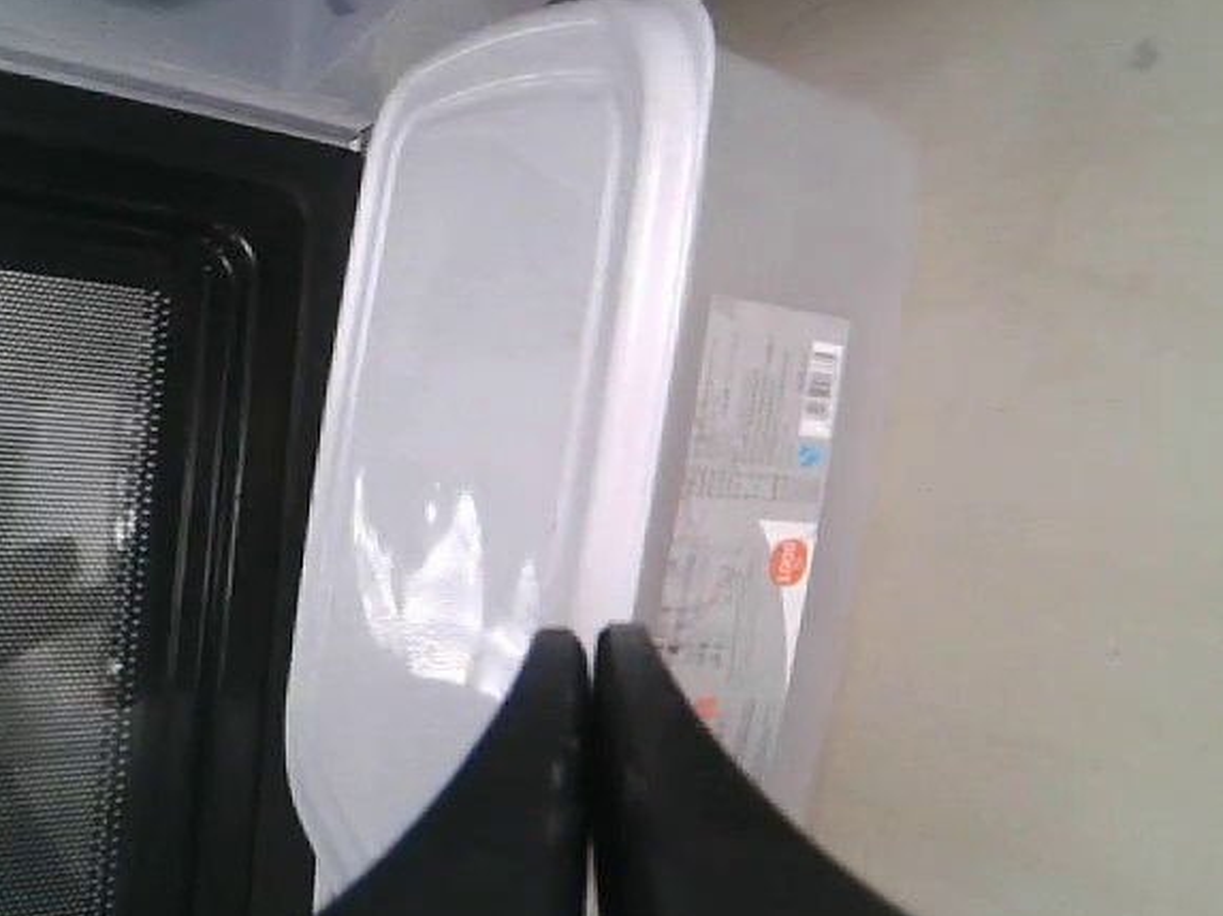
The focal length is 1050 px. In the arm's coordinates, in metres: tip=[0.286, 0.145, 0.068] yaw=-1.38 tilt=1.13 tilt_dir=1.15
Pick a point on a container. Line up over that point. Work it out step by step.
Container: at (620, 325)
Where the gripper would land: (1059, 689)
Gap right in the image ≈ -0.023 m
Gap up in the image ≈ 0.052 m
Image right, in the arm's axes = (cos(yaw), sin(yaw)) = (cos(-1.38), sin(-1.38)) = (0.190, -0.982)
Image up, in the arm's axes = (-sin(yaw), cos(yaw)) = (0.982, 0.190)
Move = gap right × image right + gap up × image up = -0.023 × (0.190, -0.982) + 0.052 × (0.982, 0.190) = (0.047, 0.032) m
Target = tip + move = (0.286, 0.145) + (0.047, 0.032) = (0.333, 0.177) m
Distance to move = √(0.047² + 0.032²) = 0.057 m
Lined up already (within 0.02 m)? 0.057 ≥ 0.02, so no
